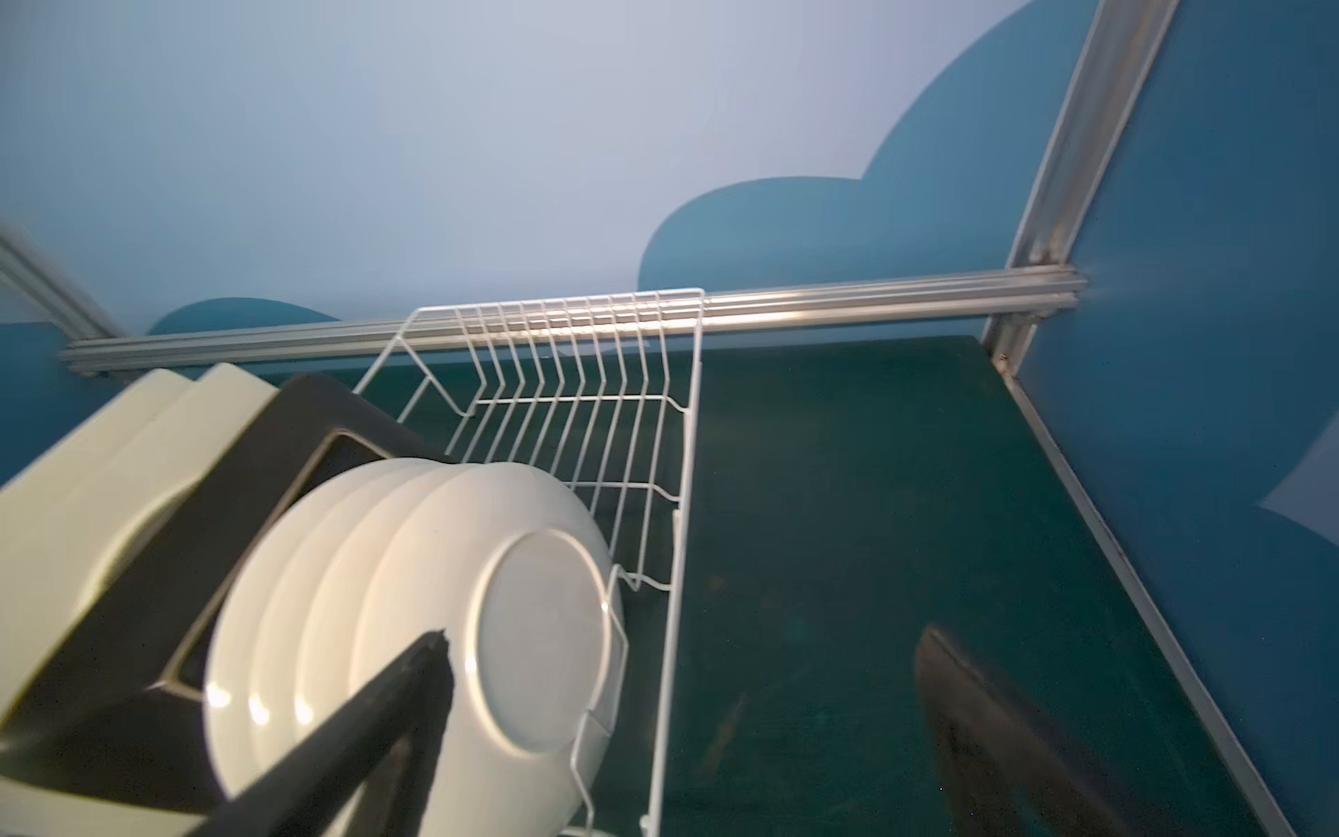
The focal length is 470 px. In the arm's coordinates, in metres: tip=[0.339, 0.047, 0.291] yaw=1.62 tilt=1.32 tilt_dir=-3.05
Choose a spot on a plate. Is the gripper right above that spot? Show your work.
Plate: at (495, 565)
Spot straight below the gripper: below the picture
Gap right in the picture ≈ -0.113 m
Gap up in the picture ≈ 0.093 m
Picture right, in the arm's axes = (cos(yaw), sin(yaw)) = (cos(1.62), sin(1.62)) = (-0.049, 0.999)
Picture up, in the arm's axes = (-sin(yaw), cos(yaw)) = (-0.999, -0.049)
Move = gap right × picture right + gap up × picture up = -0.113 × (-0.049, 0.999) + 0.093 × (-0.999, -0.049) = (-0.087, -0.117) m
Target = tip + move = (0.339, 0.047) + (-0.087, -0.117) = (0.252, -0.070) m
Distance to move = √((-0.087)² + (-0.117)²) = 0.146 m
Lined up (within 0.02 m)? 0.146 ≥ 0.02, so no
